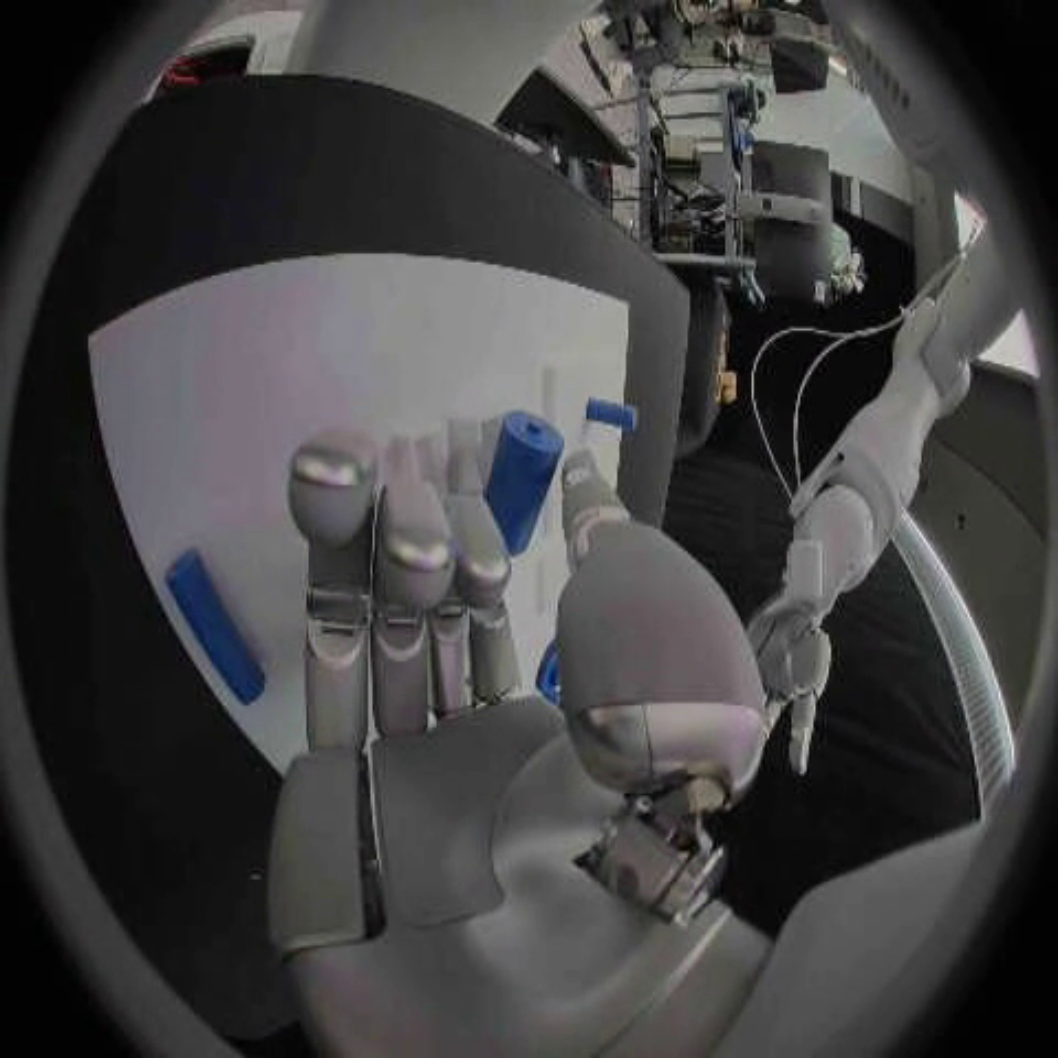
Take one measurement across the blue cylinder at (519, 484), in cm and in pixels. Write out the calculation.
Actual size: about 3.2 cm
Edge pixels: (489, 474), (547, 493)
Size in pixels = sqrt((547 - 489)^2 + (493 - 474)^2) = 61 px
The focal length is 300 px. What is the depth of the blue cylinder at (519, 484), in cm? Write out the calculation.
Distance from the camera = focal length * actual size / size in pixels = 300 * 3.2 / 61 = 15.7 cm
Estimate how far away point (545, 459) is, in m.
0.142
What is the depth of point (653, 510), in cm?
61.0
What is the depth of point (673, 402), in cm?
54.5
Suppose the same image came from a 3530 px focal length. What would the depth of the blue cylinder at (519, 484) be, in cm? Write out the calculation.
Distance from the camera = focal length * actual size / size in pixels = 3530 * 3.2 / 61 = 185.2 cm
